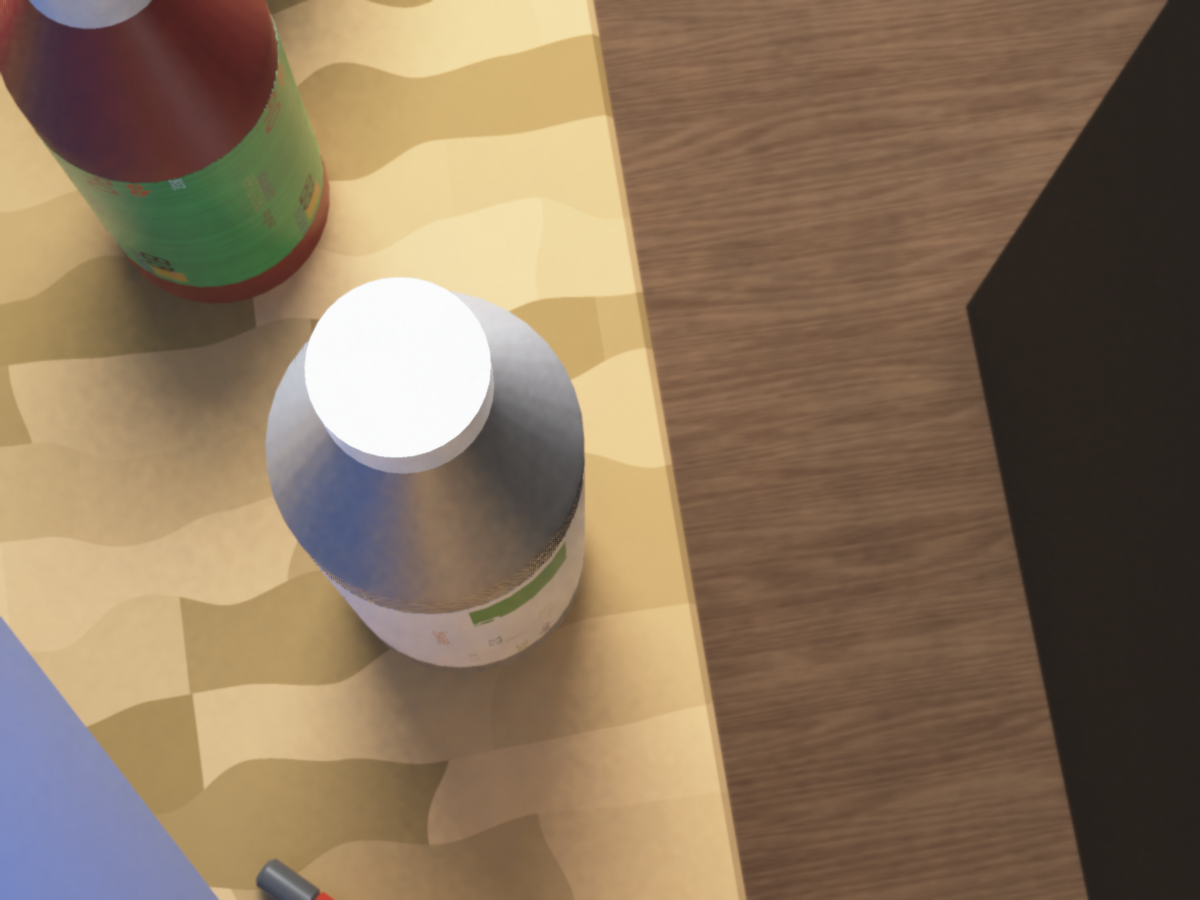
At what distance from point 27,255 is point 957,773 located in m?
0.98

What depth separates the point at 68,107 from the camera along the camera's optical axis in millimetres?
405

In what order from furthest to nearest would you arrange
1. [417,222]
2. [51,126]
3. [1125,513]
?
1. [1125,513]
2. [417,222]
3. [51,126]

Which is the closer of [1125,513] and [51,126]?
[51,126]

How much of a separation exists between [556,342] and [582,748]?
4.12 inches

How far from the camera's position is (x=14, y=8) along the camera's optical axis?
0.40 m

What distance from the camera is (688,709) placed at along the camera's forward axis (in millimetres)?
495

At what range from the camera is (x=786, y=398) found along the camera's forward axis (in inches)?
56.14

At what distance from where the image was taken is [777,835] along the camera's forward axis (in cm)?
136.0

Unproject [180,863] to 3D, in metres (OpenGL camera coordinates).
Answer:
(-0.100, -0.098, -0.472)

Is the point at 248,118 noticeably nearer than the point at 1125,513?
Yes

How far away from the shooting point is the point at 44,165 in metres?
0.52

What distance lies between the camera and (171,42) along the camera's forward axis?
0.40 m

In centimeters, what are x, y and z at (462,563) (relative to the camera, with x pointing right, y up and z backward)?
(-2.5, -2.1, -36.2)

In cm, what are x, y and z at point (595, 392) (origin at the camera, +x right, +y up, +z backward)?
(-0.1, 1.5, -51.2)

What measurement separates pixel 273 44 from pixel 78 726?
0.570 ft

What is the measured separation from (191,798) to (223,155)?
0.16m

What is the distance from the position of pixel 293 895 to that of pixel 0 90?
226mm

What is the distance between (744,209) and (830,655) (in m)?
0.33

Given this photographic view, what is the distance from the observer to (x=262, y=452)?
50.8 cm

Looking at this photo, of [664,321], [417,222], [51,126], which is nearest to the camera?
[51,126]

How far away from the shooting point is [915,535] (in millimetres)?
1405

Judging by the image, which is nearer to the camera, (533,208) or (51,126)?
(51,126)
